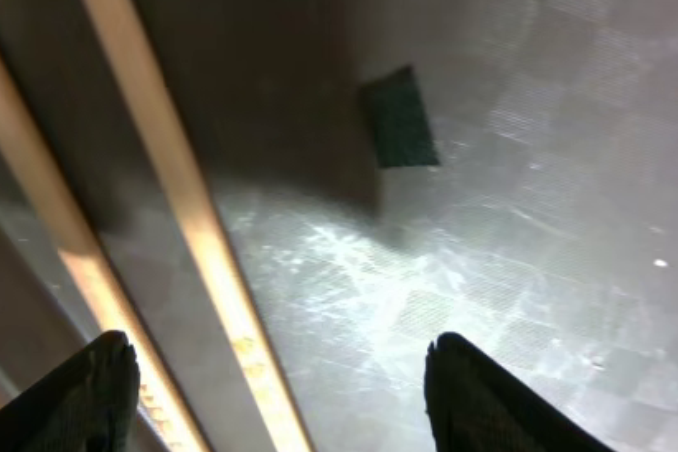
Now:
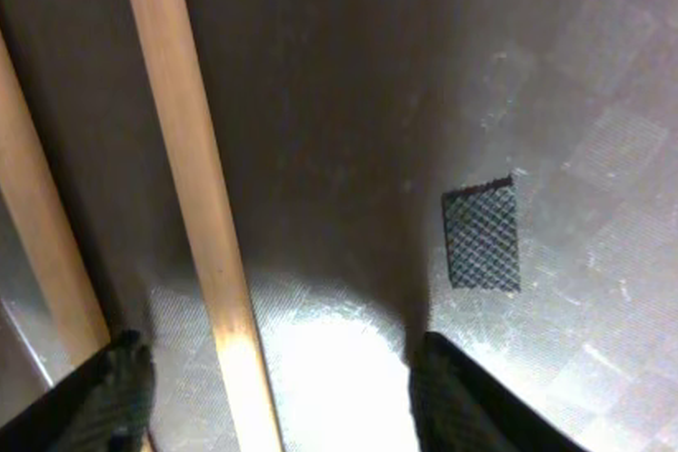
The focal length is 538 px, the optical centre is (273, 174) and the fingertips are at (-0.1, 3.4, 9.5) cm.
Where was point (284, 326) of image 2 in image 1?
[249, 225]
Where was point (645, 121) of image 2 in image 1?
out of view
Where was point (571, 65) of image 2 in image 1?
out of view
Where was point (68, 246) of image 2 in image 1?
[52, 172]
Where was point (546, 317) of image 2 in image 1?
[471, 186]
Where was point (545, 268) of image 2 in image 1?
[458, 141]
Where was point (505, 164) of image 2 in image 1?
[404, 54]
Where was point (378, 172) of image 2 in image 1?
[299, 78]
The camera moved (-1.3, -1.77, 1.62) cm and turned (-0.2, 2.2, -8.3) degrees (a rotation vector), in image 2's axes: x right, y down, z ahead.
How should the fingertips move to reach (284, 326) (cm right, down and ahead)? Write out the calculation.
Match in image 1: (249, 225)
Lens distortion: small
Without the rotation = (249, 225) rotated by (0.2, -2.2, 8.3) degrees = (221, 218)
Shift in y = 218 - 326 = -108 px
Pixels from centre = 218 - 174 = 44 px
Depth = (focal length · move down - pixels from centre · move ahead) / shift = (538 · (-1.77) - 44 · 1.62) / (-108) = (-952.26 - 71.28) / (-108) = -1023.54 / (-108) = 9.5 cm
Right of the camera = (x - centre x) · depth / focal length = (284 - 273) · 9.5 / 538 = 0.2 cm
Down from the camera = (y - centre y) · depth / focal length = (326 - 174) · 9.5 / 538 = 2.7 cm
From the fingertips = (right, down, depth) - fingertips = (0.2, 2.7, 9.5) - (-0.1, 3.4, 9.5) = (0.3, -0.7, 0.0) cm
Between the fingers? yes
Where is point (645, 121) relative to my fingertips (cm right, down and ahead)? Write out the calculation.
Match in image 1: out of view, so can't triangulate
Estimated depth ≈ 8.1 cm
Right of the camera = (x - centre x) · depth / focal length = (645 - 273) · 8.1 / 538 = 5.6 cm
Down from the camera = (y - centre y) · depth / focal length = (121 - 174) · 8.1 / 538 = -0.8 cm
From the fingertips = (right, down, depth) - fingertips = (5.6, -0.8, 8.1) - (-0.1, 3.4, 9.5) = (5.7, -4.2, -1.4) cm
Between the fingers? no
